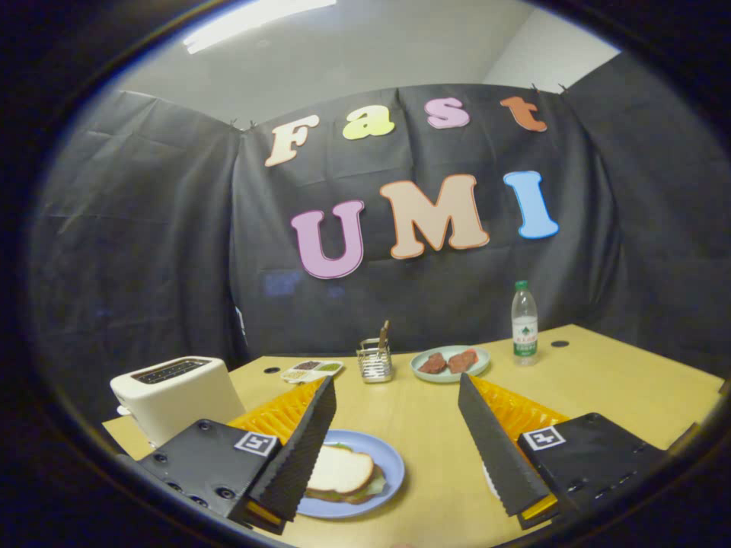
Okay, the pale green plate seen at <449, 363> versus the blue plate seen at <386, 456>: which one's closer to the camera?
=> The blue plate.
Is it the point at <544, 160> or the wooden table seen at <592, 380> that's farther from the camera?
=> The point at <544, 160>.
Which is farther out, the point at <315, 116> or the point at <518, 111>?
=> The point at <315, 116>.
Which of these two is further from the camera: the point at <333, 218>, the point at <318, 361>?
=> The point at <333, 218>.
